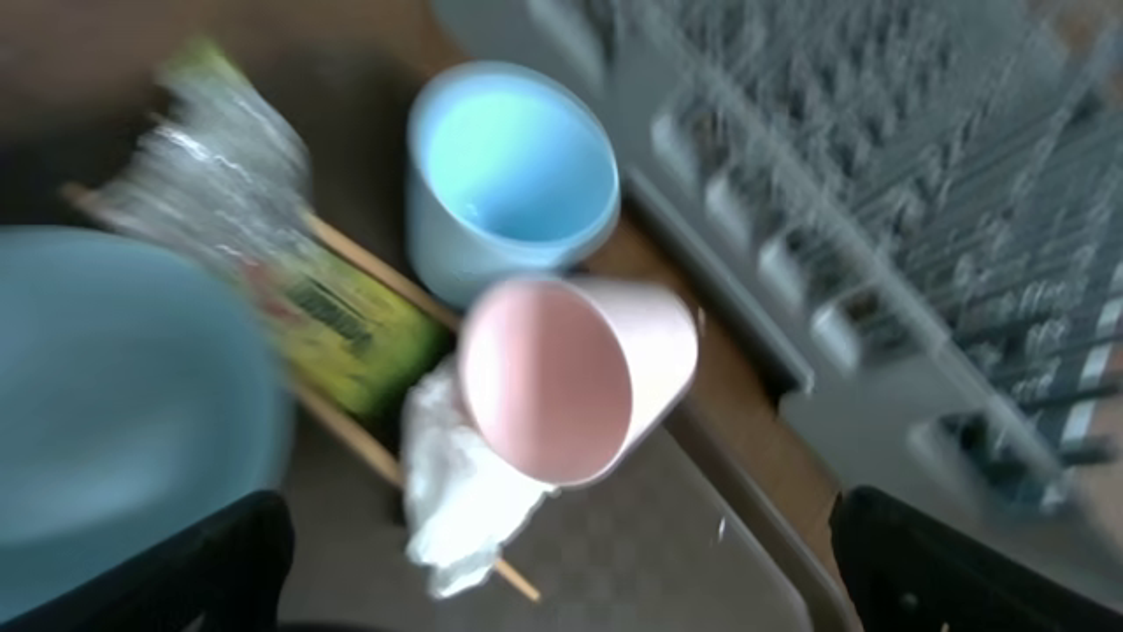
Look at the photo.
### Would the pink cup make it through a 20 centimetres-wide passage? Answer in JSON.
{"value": true}

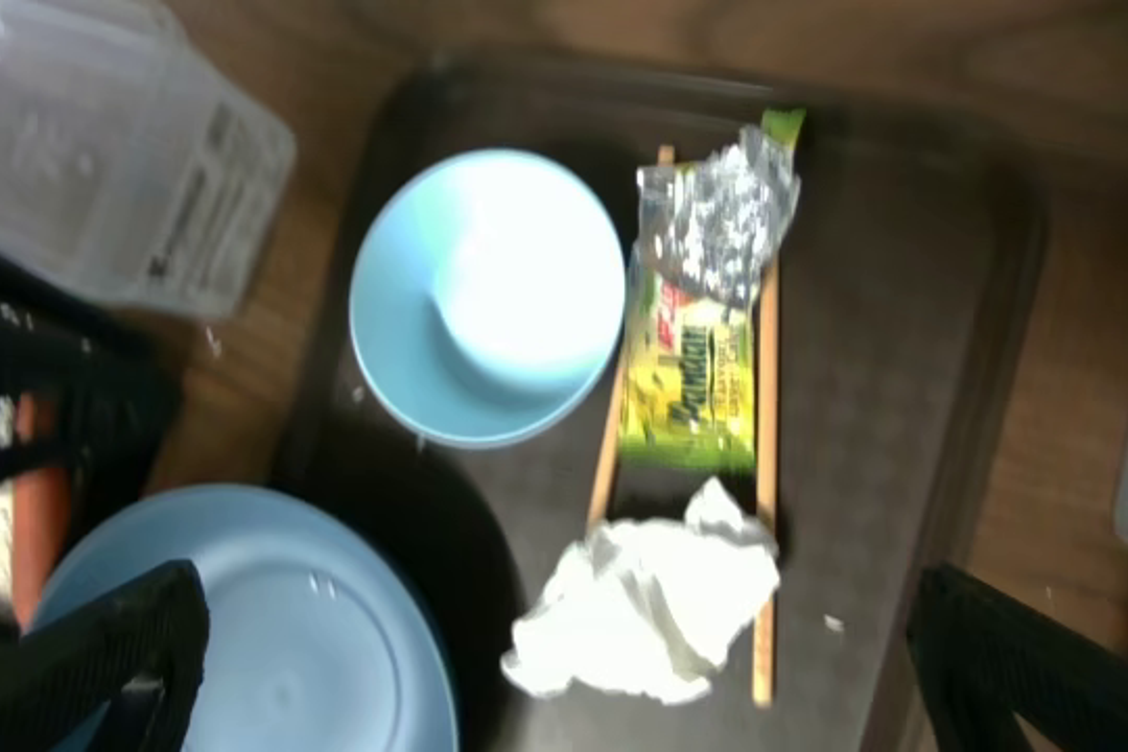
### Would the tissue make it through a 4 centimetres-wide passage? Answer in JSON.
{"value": false}

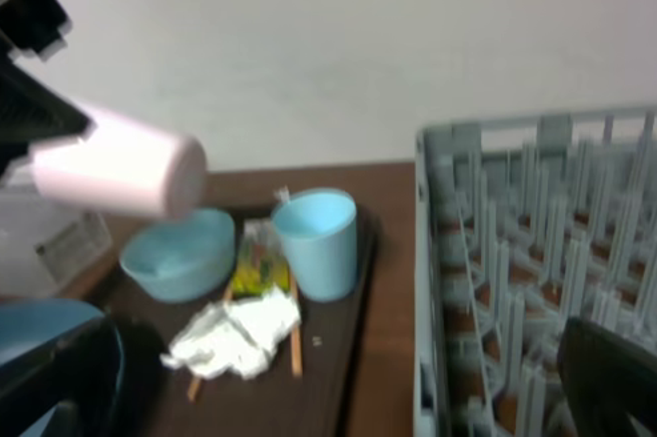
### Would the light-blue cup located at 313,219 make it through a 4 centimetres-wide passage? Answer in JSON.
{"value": false}

